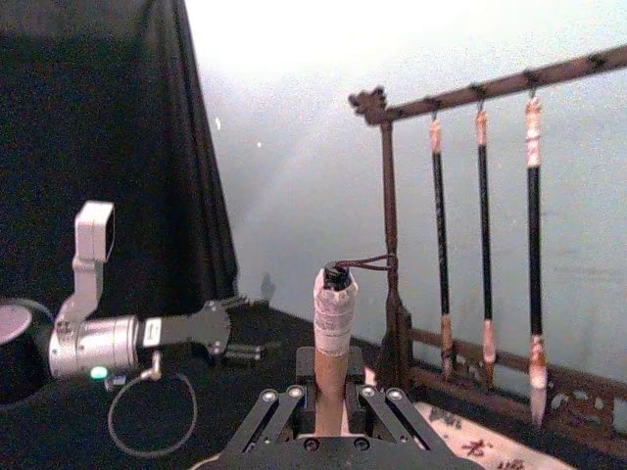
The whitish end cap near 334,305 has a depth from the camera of 11 cm.
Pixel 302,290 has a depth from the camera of 80 cm.
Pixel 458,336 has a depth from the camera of 52 cm.
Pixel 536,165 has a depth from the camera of 29 cm.
